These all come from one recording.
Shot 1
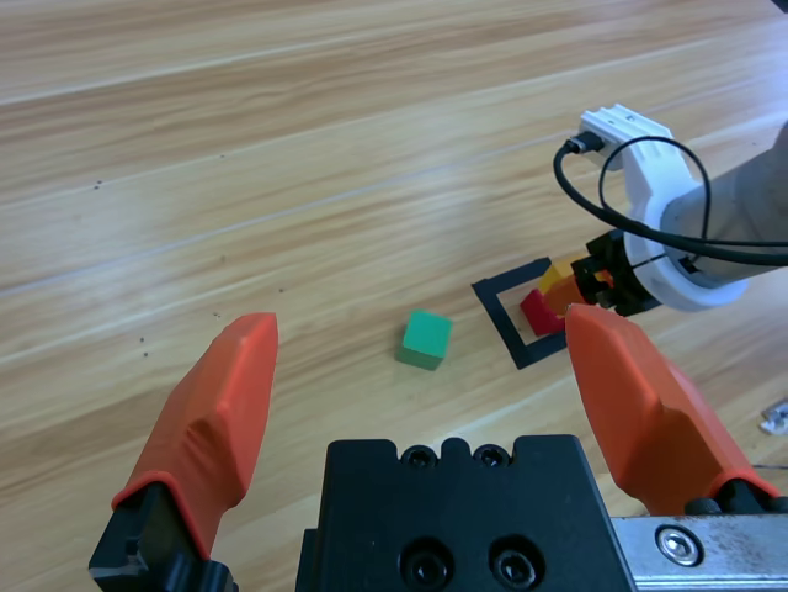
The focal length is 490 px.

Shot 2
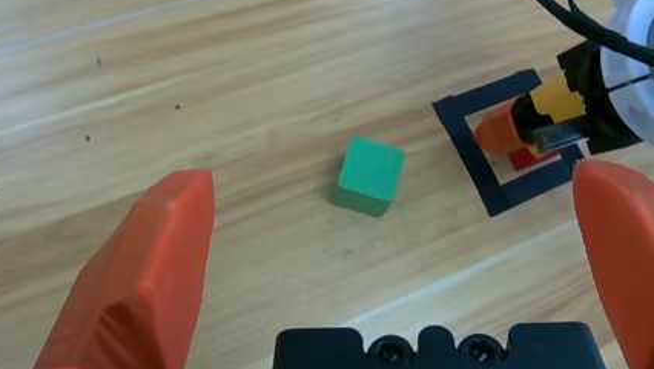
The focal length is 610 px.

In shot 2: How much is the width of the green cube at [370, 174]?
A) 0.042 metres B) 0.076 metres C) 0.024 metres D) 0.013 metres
A
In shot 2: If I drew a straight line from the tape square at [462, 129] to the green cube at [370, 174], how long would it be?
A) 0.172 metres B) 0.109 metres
B
